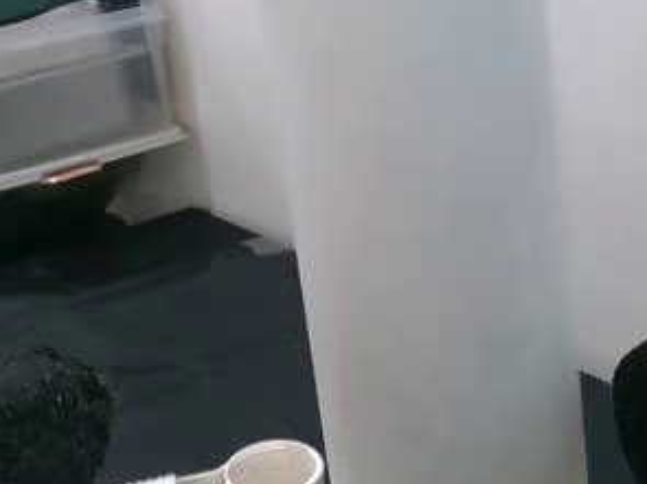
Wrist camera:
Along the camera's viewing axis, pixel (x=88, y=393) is 9.7 cm out.
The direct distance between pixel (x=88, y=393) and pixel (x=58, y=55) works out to 84.7 cm.
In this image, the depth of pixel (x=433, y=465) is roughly 9.3 cm.
